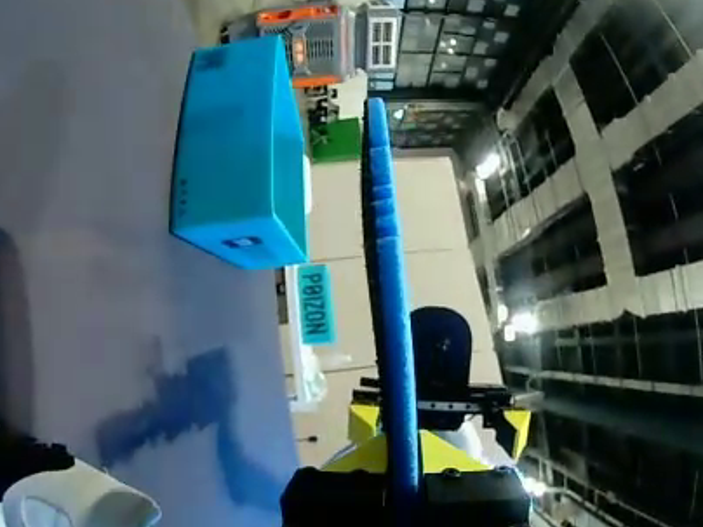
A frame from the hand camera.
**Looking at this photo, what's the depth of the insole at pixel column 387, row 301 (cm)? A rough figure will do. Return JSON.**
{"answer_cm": 9}

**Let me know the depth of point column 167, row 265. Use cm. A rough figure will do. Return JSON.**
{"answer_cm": 42}

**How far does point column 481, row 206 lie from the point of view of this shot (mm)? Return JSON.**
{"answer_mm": 7024}

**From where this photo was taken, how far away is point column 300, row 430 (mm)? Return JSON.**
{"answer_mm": 2028}

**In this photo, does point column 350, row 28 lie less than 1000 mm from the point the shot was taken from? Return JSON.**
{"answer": false}

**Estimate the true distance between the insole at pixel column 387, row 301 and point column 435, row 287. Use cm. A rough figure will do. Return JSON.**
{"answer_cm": 248}

